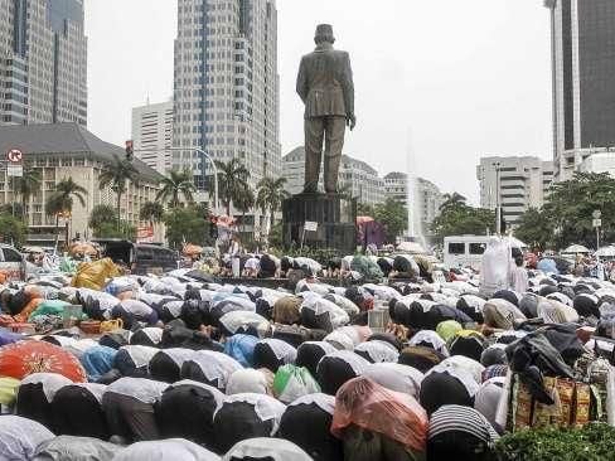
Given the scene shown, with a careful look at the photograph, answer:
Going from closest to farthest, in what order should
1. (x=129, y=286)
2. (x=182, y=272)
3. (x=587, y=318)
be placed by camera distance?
(x=587, y=318) < (x=129, y=286) < (x=182, y=272)

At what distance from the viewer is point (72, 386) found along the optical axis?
601 cm

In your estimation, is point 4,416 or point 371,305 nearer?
point 4,416

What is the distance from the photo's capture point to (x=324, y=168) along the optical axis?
22.8m

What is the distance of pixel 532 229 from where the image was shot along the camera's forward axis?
74393 millimetres

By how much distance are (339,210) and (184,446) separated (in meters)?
18.3

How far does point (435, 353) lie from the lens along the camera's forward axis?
26.4 feet

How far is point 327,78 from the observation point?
21.8 metres

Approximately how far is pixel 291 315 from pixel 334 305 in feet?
2.34

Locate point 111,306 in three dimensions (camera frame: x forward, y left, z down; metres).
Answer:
(12.64, 3.27, 1.27)

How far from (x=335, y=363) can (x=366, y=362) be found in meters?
0.38

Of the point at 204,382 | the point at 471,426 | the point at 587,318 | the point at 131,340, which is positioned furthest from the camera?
the point at 587,318

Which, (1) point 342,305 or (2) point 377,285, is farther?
(2) point 377,285

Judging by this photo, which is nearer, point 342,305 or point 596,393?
point 596,393

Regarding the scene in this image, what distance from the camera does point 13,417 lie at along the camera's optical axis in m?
5.27

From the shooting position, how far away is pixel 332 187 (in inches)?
887

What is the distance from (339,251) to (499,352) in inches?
586

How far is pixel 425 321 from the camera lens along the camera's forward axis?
1142cm

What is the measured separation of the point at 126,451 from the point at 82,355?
13.3 feet

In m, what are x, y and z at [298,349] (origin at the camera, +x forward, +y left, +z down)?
(8.14, 0.10, 1.29)

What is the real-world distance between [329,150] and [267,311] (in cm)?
1083

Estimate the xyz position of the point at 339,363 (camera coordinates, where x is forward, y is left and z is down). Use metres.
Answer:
(7.14, -0.31, 1.26)

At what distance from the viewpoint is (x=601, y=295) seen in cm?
1312
